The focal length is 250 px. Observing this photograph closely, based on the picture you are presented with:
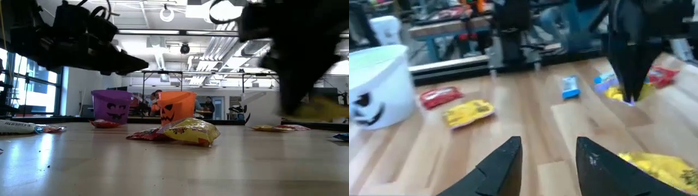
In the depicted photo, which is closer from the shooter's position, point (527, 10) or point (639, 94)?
point (639, 94)

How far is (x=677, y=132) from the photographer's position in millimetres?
319

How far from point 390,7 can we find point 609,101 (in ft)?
17.340

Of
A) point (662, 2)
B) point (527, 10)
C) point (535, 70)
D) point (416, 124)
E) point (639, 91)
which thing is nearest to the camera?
point (662, 2)

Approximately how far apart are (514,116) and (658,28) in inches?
9.76

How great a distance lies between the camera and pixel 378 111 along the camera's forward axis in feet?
1.392

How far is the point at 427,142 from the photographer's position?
0.382 metres

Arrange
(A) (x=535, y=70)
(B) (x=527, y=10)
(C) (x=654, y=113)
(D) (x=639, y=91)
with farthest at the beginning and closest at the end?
(A) (x=535, y=70), (B) (x=527, y=10), (C) (x=654, y=113), (D) (x=639, y=91)

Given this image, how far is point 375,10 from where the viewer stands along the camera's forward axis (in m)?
4.618

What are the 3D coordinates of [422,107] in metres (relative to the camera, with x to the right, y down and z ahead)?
(-0.201, 0.020, 0.495)

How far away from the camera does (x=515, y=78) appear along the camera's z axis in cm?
56.7

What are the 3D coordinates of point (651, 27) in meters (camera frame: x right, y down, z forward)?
(0.132, -0.073, 0.254)

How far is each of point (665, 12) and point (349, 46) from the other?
18.424 ft

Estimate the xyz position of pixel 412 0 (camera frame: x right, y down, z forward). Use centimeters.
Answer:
(-207.1, -182.1, 469.5)

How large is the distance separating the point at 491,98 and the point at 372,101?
0.665 feet

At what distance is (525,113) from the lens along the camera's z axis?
0.420 metres

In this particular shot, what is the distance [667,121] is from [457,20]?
1533 mm

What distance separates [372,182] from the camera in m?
0.316

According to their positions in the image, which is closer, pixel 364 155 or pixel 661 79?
pixel 364 155

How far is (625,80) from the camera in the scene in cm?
31.7

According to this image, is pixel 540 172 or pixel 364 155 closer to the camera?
pixel 540 172

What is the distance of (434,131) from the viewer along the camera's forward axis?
16.01 inches

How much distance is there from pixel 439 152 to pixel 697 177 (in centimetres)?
31.4
